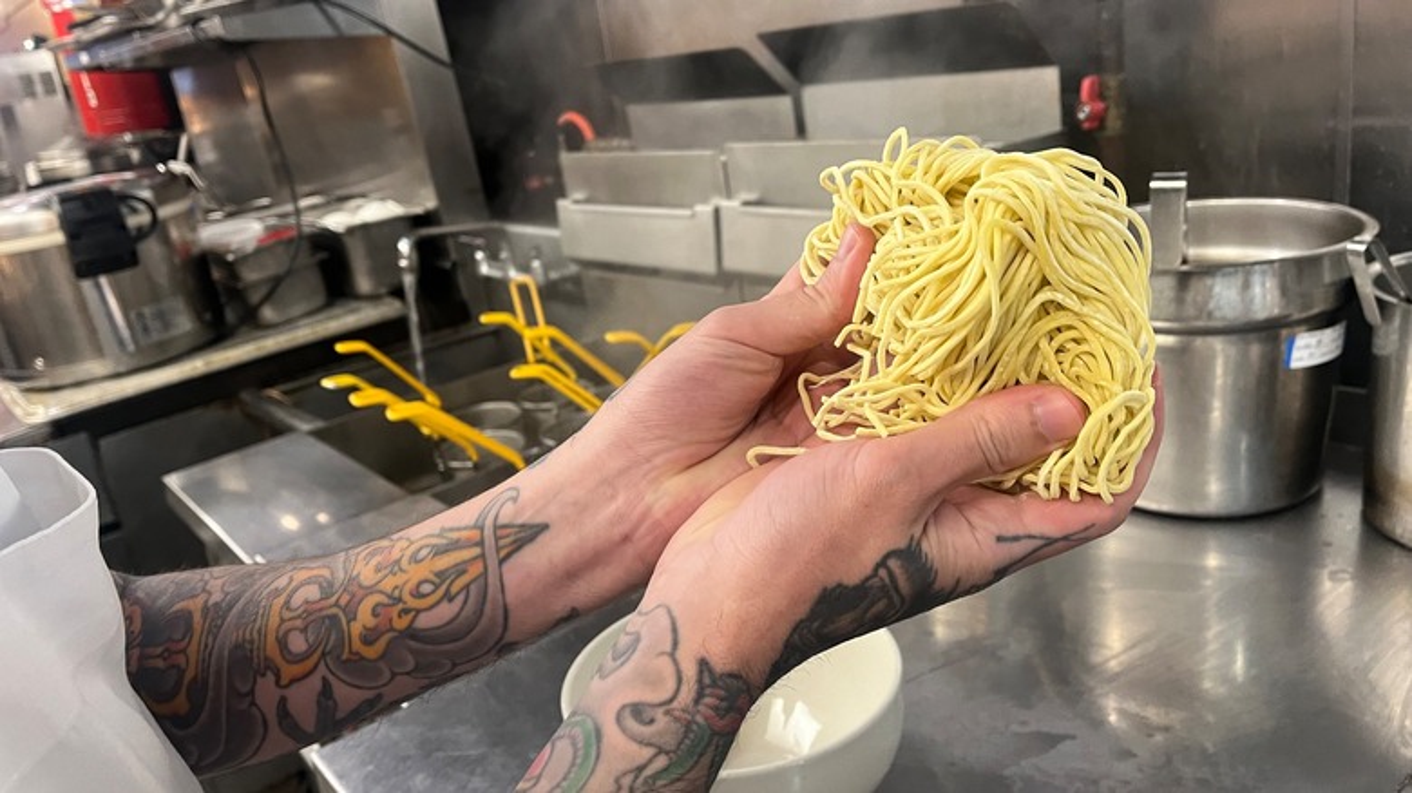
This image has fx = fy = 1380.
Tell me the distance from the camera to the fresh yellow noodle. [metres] 0.530 m.
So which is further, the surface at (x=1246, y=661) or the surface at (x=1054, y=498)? The surface at (x=1246, y=661).
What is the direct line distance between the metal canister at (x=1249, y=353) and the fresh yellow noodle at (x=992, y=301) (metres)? 0.274 m.
